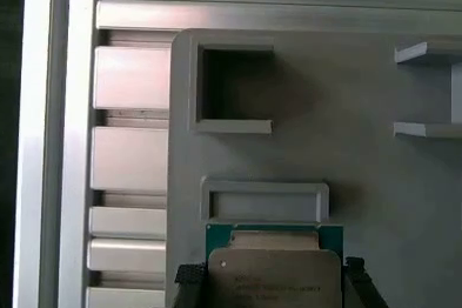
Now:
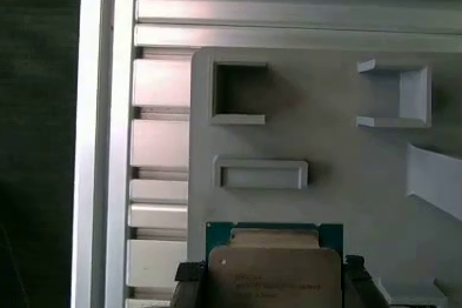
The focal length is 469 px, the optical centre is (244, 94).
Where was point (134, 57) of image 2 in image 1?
[96, 43]
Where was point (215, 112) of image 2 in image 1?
[202, 115]
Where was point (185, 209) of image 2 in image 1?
[162, 247]
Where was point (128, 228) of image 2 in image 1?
[87, 272]
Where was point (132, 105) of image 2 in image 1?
[93, 107]
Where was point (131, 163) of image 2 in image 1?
[91, 185]
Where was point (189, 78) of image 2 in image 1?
[169, 71]
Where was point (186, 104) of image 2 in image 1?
[164, 106]
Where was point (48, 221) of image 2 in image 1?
hidden
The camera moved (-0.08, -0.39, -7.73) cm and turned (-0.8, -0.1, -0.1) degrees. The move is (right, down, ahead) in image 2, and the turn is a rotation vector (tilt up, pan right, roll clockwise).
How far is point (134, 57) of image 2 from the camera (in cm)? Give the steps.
Match in image 1: (96, 43)
Lens distortion: small
Corrected for the turn = (96, 43) rotated by (0.8, 0.1, 0.1) degrees = (97, 36)
Disparity in x = 97 − 134 = -37 px
Pixels from centre = 97 − 244 = -147 px
Depth = (focal length × move right − pixels from centre × move ahead) ÷ disparity = (469 × (-0.08) − (-147) × (-7.73)) ÷ (-37) = (-37.52 − 1136.31) ÷ (-37) = -1173.83 ÷ (-37) = 31.7 cm
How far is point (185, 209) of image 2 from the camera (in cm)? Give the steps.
Match in image 1: (162, 247)
Lens distortion: small
Corrected for the turn = (162, 247) rotated by (0.8, 0.1, 0.1) degrees = (163, 240)
Disparity in y = 240 − 209 = 31 px
Pixels from centre = 240 − 94 = 146 px
Depth = (focal length × move down − pixels from centre × move ahead) ÷ disparity = (469 × (-0.39) − 146 × (-7.73)) ÷ 31 = (-182.91 − (-1128.58)) ÷ 31 = 945.67 ÷ 31 = 30.5 cm
